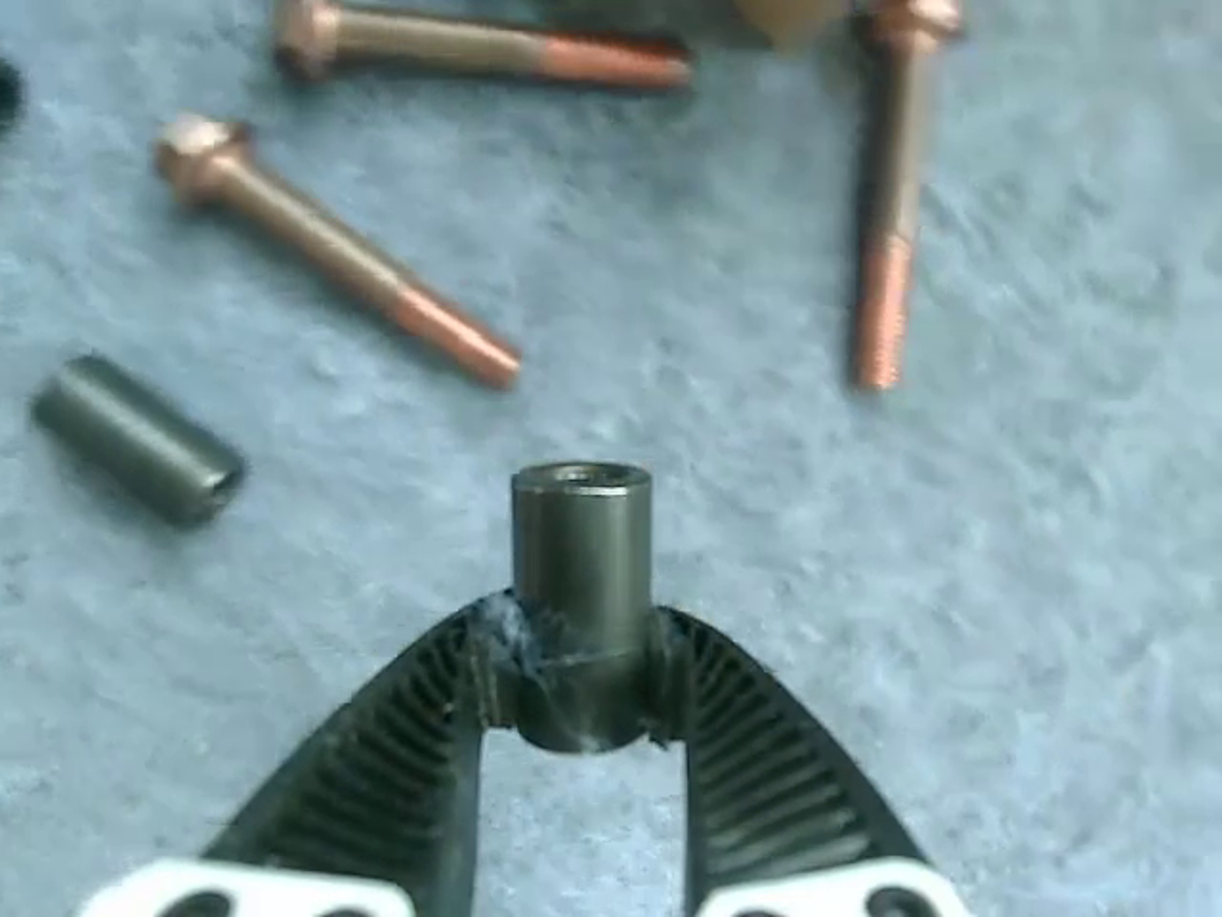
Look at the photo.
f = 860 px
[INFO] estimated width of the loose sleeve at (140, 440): 16mm
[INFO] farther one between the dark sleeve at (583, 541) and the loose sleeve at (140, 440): The loose sleeve
